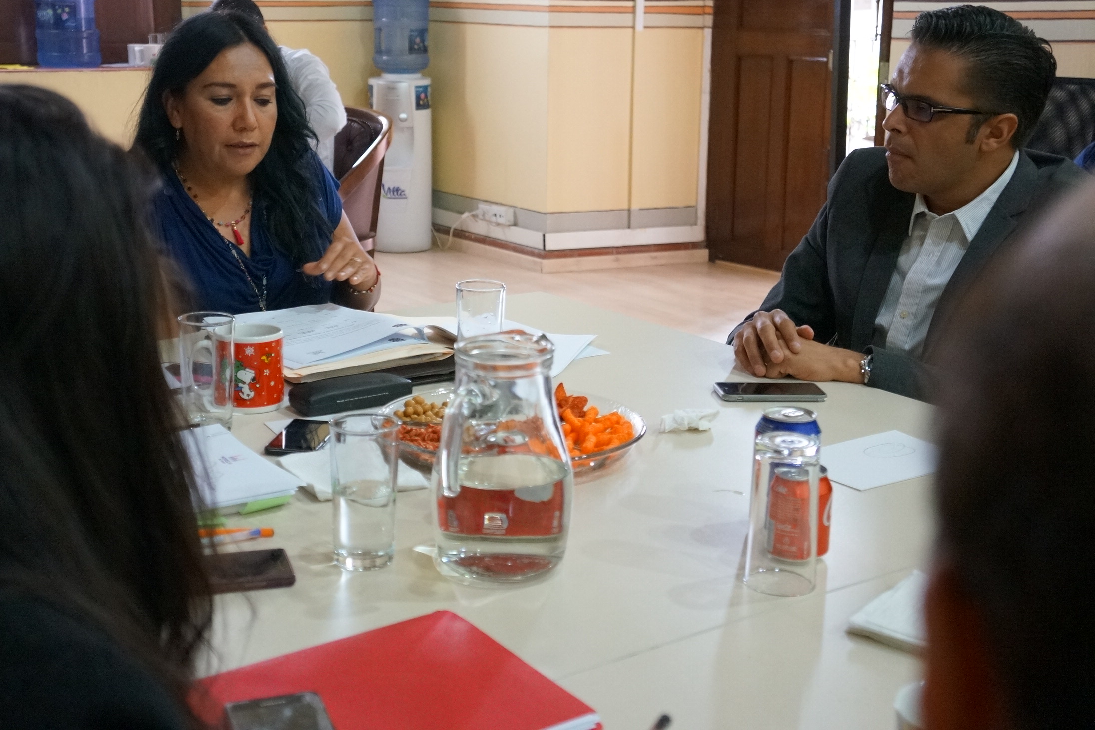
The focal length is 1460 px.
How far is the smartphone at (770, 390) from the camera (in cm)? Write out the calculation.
Edge pixels: (714, 392), (825, 392)
True size across the line of sight: about 14.8 cm
Apparent size = 825 - 714 = 111 px
Distance from the camera = focal length * true size / apparent size = 1460 * 14.8 / 111 = 194.7 cm
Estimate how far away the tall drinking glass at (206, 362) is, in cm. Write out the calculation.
Edge pixels: (206, 311), (204, 424)
True size across the line of sight: about 14.0 cm
Apparent size = sqrt((206 - 204)^2 + (424 - 311)^2) = 113 px
Distance from the camera = focal length * true size / apparent size = 1460 * 14.0 / 113 = 180.9 cm
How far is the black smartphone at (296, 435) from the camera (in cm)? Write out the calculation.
Edge pixels: (265, 446), (328, 437)
True size across the line of sight: about 7.6 cm
Apparent size = sqrt((328 - 265)^2 + (446 - 437)^2) = 64 px
Distance from the camera = focal length * true size / apparent size = 1460 * 7.6 / 64 = 173.4 cm
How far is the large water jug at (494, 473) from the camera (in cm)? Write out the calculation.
Edge pixels: (503, 333), (502, 583)
True size across the line of sight: about 23.8 cm
Apparent size = sqrt((503 - 502)^2 + (583 - 333)^2) = 250 px
Distance from the camera = focal length * true size / apparent size = 1460 * 23.8 / 250 = 139.0 cm
